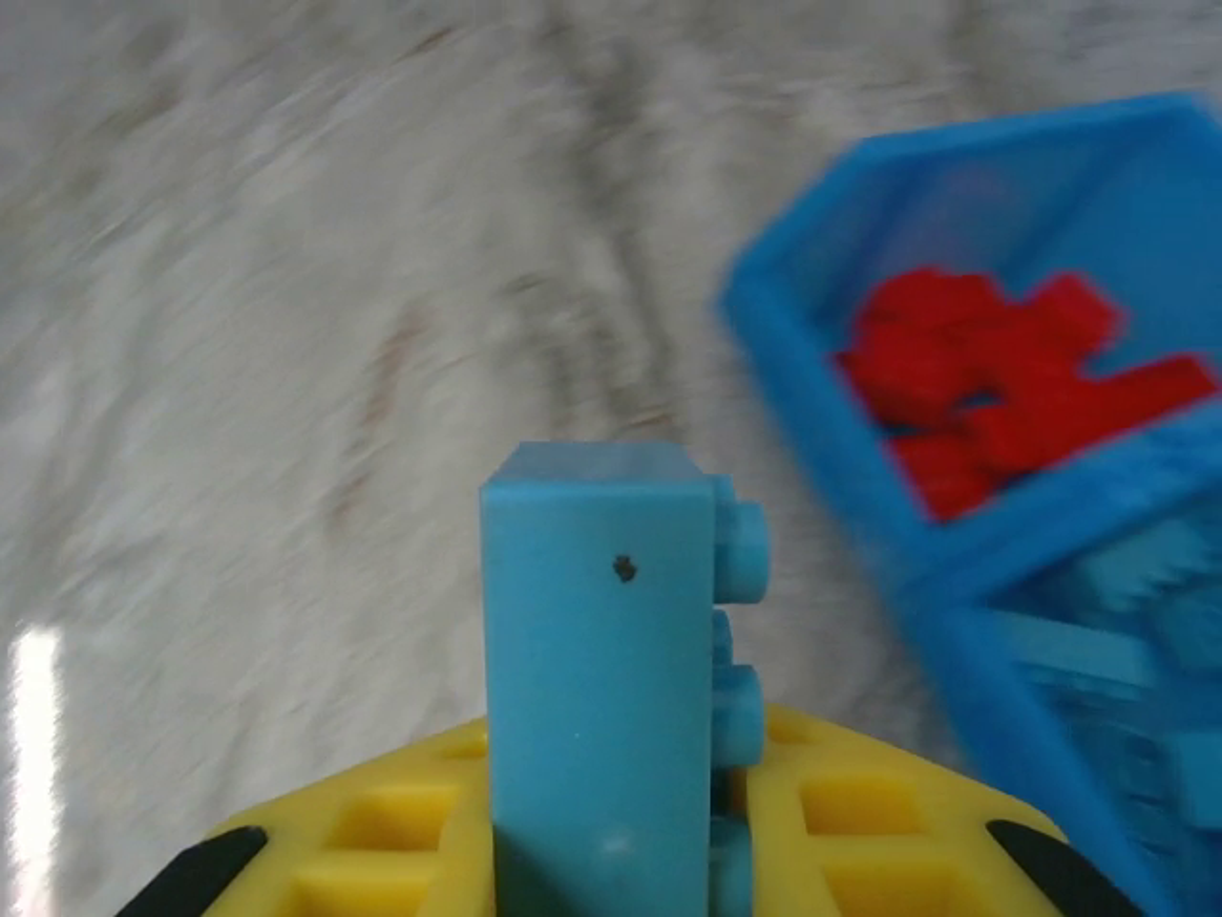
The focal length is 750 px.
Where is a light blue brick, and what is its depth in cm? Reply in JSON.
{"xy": [617, 543], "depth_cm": 6.4}
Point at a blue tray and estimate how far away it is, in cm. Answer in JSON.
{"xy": [1104, 191], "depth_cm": 37.6}
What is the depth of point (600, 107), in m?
0.44
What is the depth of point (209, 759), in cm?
24.1
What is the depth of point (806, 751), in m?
0.07
